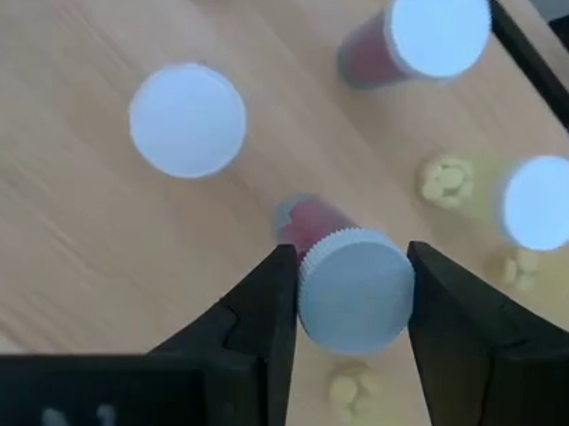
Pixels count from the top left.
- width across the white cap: 2.6 cm
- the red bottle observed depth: 11.0 cm
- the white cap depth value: 10.3 cm
